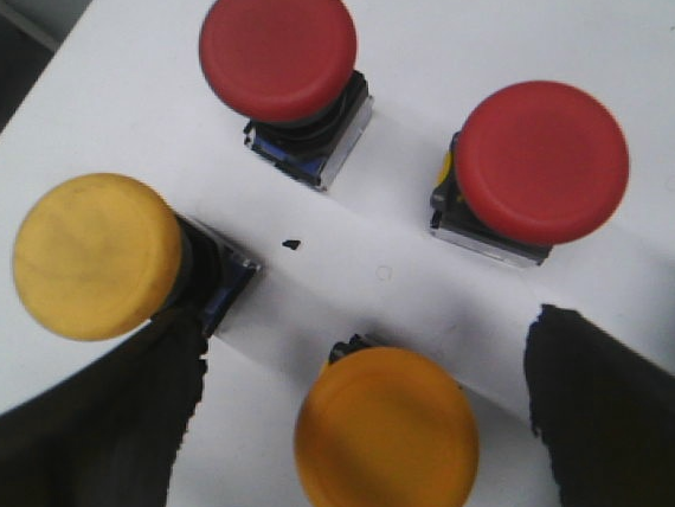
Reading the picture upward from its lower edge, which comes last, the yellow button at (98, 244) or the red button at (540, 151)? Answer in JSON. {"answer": "the red button"}
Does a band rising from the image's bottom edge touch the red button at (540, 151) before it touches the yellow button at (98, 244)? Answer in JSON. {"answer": "no"}
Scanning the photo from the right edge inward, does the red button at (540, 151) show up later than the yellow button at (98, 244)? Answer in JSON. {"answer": "no"}
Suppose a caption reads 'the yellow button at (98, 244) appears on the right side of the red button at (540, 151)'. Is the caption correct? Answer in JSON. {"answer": "no"}
